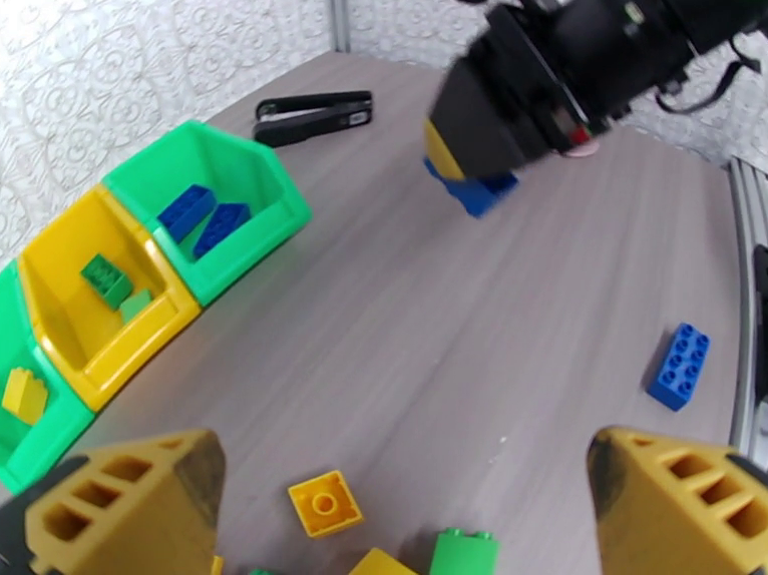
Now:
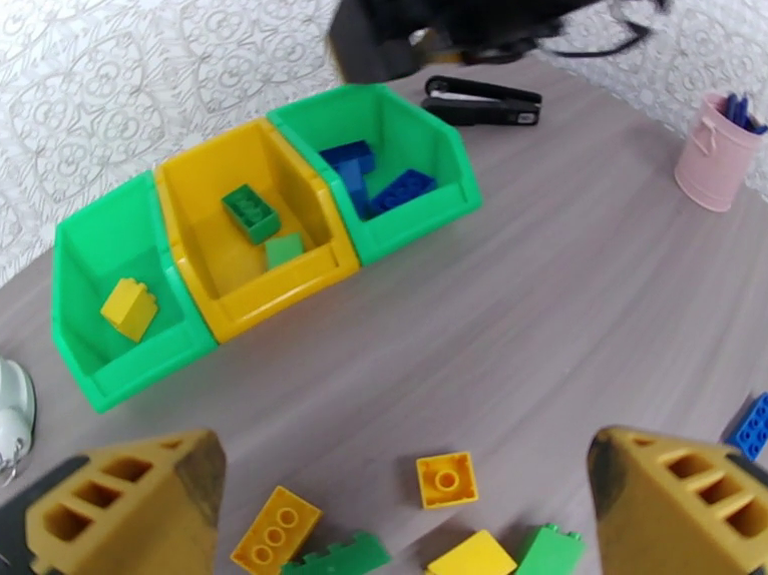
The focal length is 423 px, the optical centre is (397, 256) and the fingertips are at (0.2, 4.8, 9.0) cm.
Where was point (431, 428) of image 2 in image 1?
[307, 450]
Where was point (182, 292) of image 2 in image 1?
[51, 370]
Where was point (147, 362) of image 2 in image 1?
[42, 443]
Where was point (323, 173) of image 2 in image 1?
[146, 225]
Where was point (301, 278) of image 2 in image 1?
[148, 332]
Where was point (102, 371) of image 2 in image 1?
[11, 459]
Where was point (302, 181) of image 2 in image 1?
[133, 237]
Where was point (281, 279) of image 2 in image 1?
[130, 338]
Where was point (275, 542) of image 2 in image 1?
out of view
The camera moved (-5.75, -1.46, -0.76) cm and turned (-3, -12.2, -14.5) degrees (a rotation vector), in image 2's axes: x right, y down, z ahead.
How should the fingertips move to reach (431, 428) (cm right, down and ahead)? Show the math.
Same point in image 1: (307, 450)
Lens distortion: too large to triangulate
Depth ≈ 26.0 cm
Right of the camera ≈ 2.2 cm
Down from the camera ≈ 11.3 cm
Offset = (right, down, depth) − fingertips = (2.2, 11.3, 26.0) − (0.2, 4.8, 9.0) = (2.0, 6.5, 17.0) cm
If I closed now, would that point be between the fingertips? no
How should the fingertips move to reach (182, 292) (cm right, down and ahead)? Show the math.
Same point in image 1: (51, 370)
Lens distortion: too large to triangulate
Depth ≈ 25.9 cm
Right of the camera ≈ -14.7 cm
Down from the camera ≈ 2.4 cm
Offset = (right, down, depth) − fingertips = (-14.7, 2.4, 25.9) − (0.2, 4.8, 9.0) = (-14.9, -2.4, 16.9) cm
If I closed now, would that point be between the fingertips? no
